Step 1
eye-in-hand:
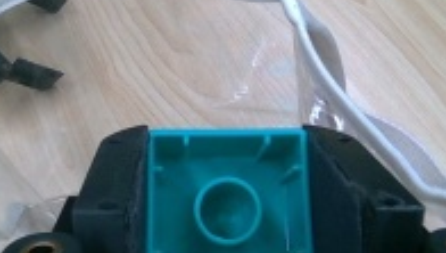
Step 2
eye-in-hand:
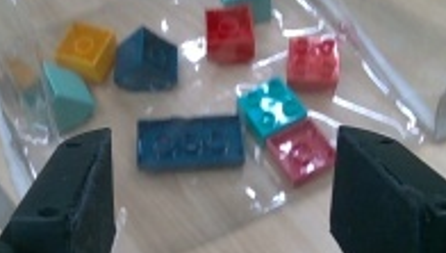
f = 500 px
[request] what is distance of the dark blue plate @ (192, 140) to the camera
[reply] 299 mm.
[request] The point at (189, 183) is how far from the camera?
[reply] 294 mm.
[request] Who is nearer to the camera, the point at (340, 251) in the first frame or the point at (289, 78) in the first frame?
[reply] The point at (340, 251) in the first frame.
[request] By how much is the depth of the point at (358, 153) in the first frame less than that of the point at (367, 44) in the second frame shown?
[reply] 253 mm.
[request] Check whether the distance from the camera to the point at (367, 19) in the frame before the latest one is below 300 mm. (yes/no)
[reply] No.
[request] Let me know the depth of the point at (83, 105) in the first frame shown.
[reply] 394 mm.
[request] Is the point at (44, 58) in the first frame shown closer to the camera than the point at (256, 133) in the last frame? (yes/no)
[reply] No.
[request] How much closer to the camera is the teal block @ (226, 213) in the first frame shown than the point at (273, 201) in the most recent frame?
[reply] 192 mm.
